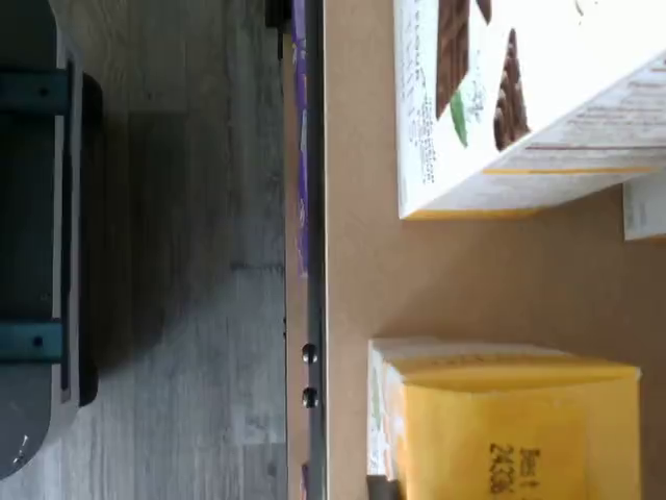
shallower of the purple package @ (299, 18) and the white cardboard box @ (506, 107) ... the white cardboard box
